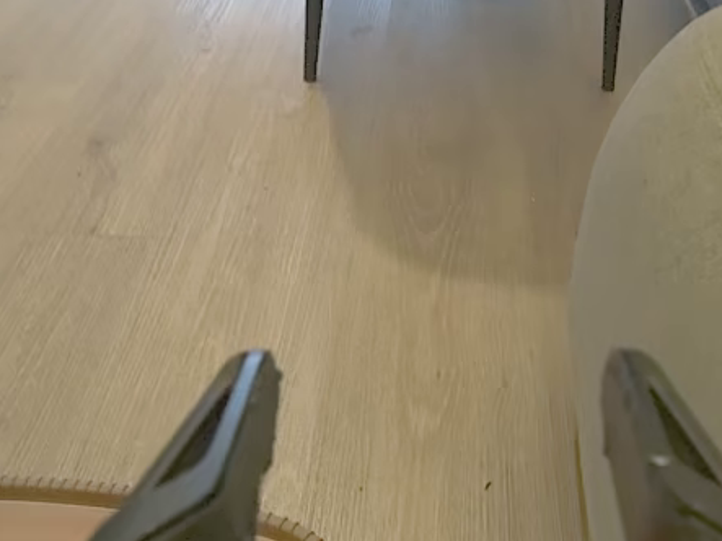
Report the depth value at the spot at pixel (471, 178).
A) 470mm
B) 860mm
B) 860mm
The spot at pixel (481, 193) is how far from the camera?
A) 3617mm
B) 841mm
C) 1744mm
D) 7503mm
B) 841mm
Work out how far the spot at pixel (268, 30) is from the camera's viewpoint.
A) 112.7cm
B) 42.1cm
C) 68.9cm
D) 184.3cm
A) 112.7cm
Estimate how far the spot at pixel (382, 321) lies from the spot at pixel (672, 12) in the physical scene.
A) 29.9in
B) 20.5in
A) 29.9in
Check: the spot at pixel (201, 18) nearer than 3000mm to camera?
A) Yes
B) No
A) Yes
